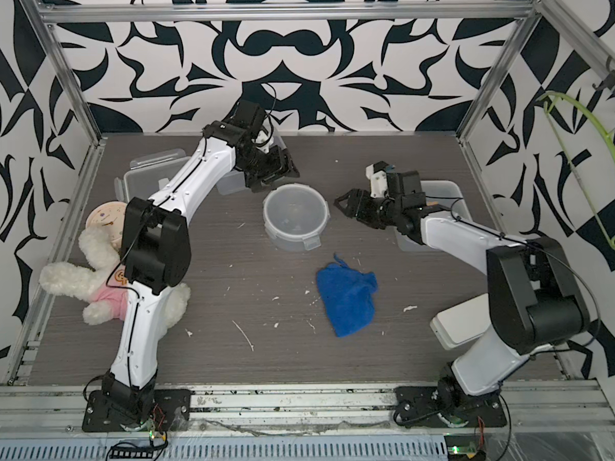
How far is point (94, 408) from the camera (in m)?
0.747
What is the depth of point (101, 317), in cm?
77.6
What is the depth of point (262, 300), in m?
0.897
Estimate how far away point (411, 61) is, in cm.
107.9
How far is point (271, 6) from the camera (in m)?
0.944
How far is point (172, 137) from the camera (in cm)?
124.1
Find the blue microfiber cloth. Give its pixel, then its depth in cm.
(348, 292), 85.9 cm
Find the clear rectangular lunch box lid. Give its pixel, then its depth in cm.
(142, 171), 113.0 cm
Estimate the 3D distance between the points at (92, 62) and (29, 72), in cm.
16.2
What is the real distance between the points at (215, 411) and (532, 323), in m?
0.584
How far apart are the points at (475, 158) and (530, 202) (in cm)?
28.4
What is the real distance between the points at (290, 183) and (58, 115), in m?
0.666
